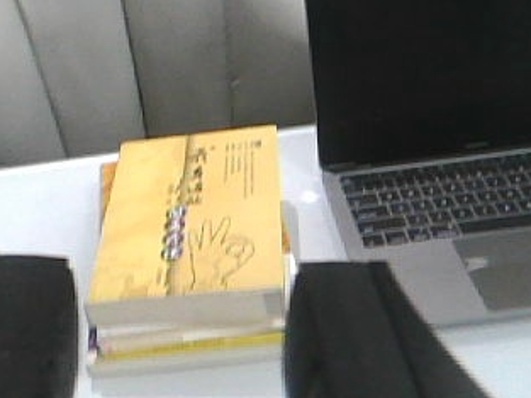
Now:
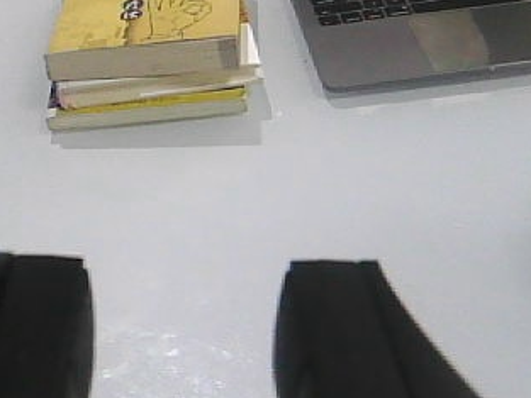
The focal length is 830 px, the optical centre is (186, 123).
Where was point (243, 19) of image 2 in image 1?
[285, 250]
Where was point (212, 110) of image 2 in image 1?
[258, 356]
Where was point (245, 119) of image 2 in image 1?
hidden
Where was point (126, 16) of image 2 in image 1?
[166, 255]
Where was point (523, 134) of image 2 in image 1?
out of view
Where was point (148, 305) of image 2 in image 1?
out of view
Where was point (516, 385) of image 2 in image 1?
out of view
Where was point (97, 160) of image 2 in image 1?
out of view
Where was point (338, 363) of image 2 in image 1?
on the gripper
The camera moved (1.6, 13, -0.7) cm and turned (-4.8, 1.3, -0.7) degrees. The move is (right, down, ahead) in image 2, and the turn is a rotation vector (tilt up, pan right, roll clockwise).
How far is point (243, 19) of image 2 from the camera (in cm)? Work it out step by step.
Match in image 1: (285, 250)
Lens distortion: small
Without the rotation = (285, 250) rotated by (4.8, -1.3, 0.7) degrees = (264, 180)
Parallax in y = 180 - 19 = 161 px
Pixels from centre = 180 - 123 = 57 px
Depth = (focal length × move down - pixels from centre × move ahead) / parallax = (830 × 13 - 57 × (-0.7)) / 161 = (10790 - (-39.9)) / 161 = 10829.9 / 161 = 67.3 cm
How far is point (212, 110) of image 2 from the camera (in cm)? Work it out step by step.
Match in image 1: (258, 356)
Lens distortion: small
Without the rotation = (258, 356) rotated by (4.8, -1.3, 0.7) degrees = (235, 283)
Parallax in y = 283 - 110 = 173 px
Pixels from centre = 283 - 123 = 160 px
Depth = (focal length × move down - pixels from centre × move ahead) / parallax = (830 × 13 - 160 × (-0.7)) / 173 = (10790 - (-112)) / 173 = 10902 / 173 = 63.0 cm
